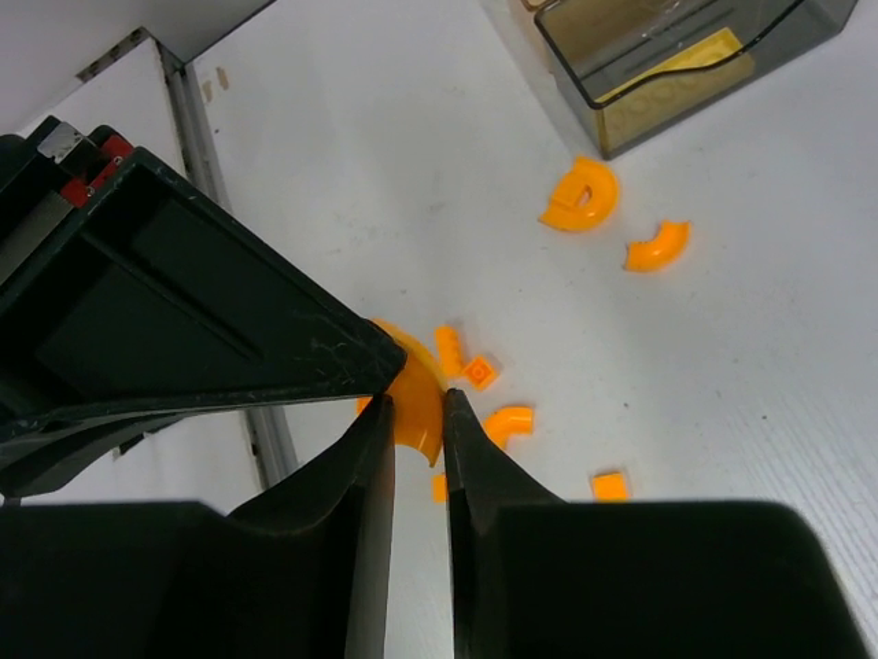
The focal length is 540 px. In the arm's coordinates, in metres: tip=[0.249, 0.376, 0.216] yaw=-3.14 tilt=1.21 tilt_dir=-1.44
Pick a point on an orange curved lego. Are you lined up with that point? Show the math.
Orange curved lego: pixel (648, 257)
Where the gripper would land if lowered vertically: (423, 403)
Offset right in the image: about 0.074 m
Offset up in the image: about 0.112 m
Image right, in the arm's axes = (cos(yaw), sin(yaw)) = (cos(-3.14), sin(-3.14)) = (-1.000, -0.002)
Image up, in the arm's axes = (-sin(yaw), cos(yaw)) = (0.002, -1.000)
Move = offset right * image right + offset up * image up = 0.074 * (-1.000, -0.002) + 0.112 * (0.002, -1.000) = (-0.074, -0.112) m
Target = tip + move = (0.249, 0.376) + (-0.074, -0.112) = (0.175, 0.264) m
Distance to move = sqrt((-0.074)^2 + (-0.112)^2) = 0.134 m
Lined up (within 0.02 m)? 0.134 >= 0.02, so no
